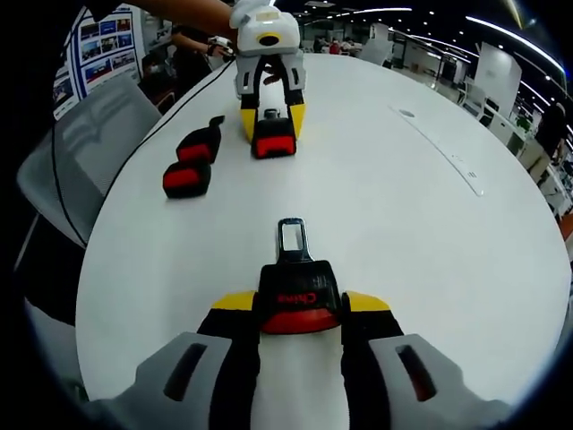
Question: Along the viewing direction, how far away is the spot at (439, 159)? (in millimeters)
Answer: The spot at (439, 159) sits about 236 millimeters away.

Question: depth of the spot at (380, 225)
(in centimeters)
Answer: Estimated at 16.3 centimeters.

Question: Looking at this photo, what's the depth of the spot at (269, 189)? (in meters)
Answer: The camera is 0.193 meters from the spot at (269, 189).

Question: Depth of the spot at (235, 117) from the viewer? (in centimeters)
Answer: The camera is 31.2 centimeters from the spot at (235, 117).

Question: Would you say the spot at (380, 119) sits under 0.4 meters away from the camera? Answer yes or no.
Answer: yes

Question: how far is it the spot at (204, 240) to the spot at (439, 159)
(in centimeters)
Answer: About 34.8 centimeters apart.

